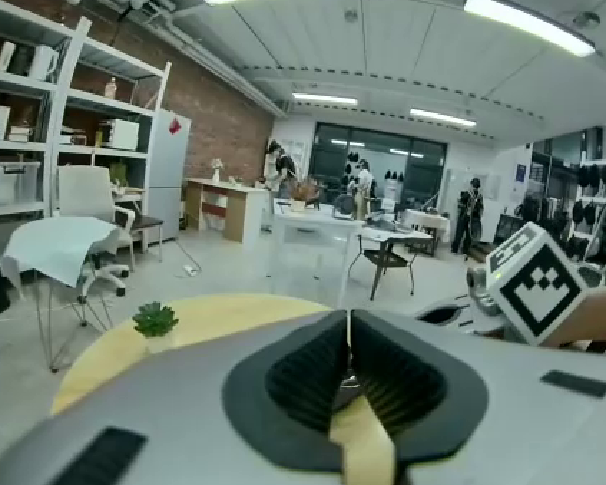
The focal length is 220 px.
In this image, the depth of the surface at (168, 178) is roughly 231 centimeters.
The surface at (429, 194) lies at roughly 363 centimeters from the camera.
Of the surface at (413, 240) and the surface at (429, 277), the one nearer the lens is the surface at (413, 240).
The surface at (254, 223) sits 309 centimeters from the camera.
